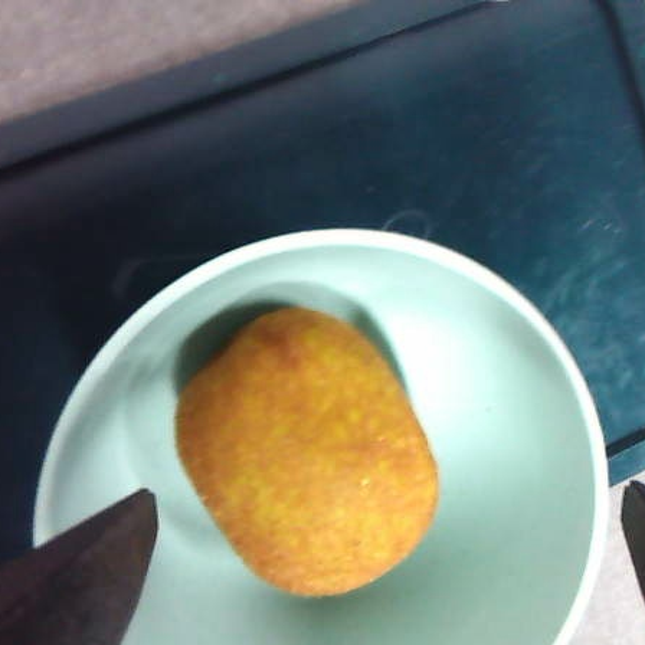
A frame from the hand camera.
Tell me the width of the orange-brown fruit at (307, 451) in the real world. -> 5.2 cm wide.
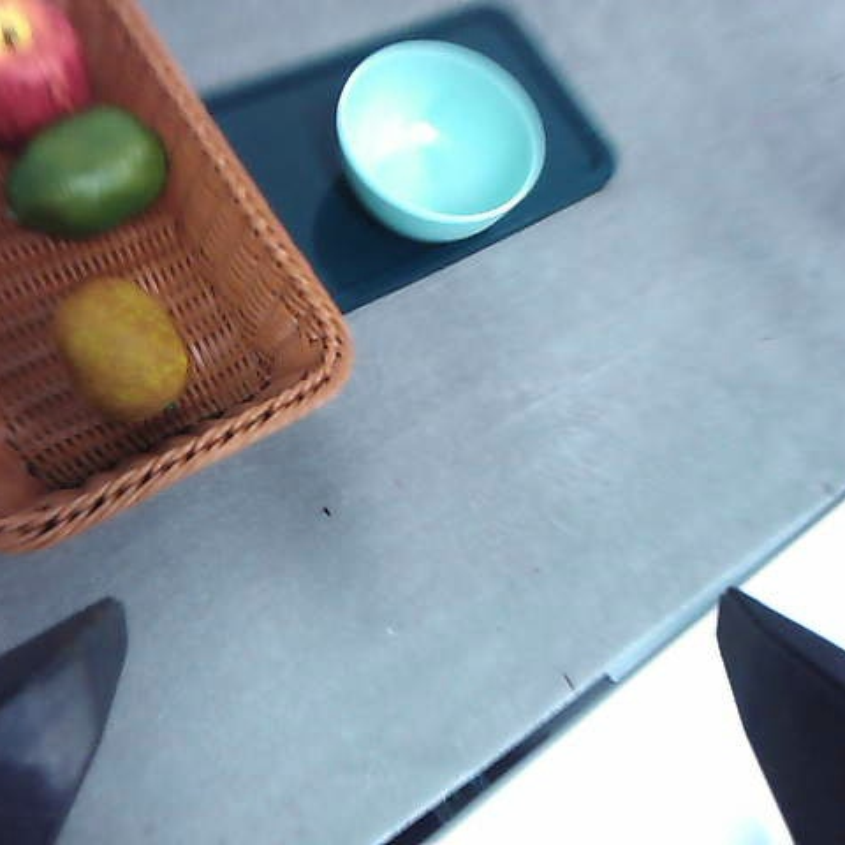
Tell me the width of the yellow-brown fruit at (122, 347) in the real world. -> 5.1 cm wide.
